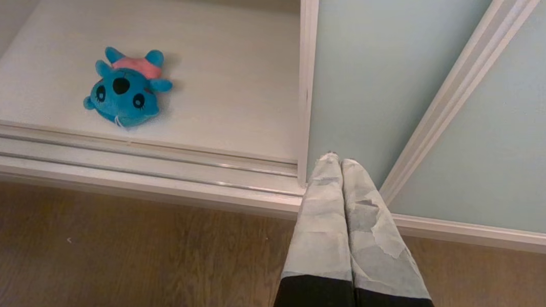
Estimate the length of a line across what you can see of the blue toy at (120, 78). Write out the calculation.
Actual size: about 13.8 cm
Edge pixels: (95, 66), (156, 97)
Size in pixels = sqrt((156 - 95)^2 + (97 - 66)^2) = 68 px
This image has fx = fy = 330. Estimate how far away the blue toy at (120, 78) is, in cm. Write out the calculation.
Distance from the camera = focal length * actual size / size in pixels = 330 * 13.8 / 68 = 67.0 cm
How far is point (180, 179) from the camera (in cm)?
65.7
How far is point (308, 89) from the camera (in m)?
0.396
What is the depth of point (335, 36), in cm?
32.3
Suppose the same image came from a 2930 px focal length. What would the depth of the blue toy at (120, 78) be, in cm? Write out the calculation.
Distance from the camera = focal length * actual size / size in pixels = 2930 * 13.8 / 68 = 594.6 cm
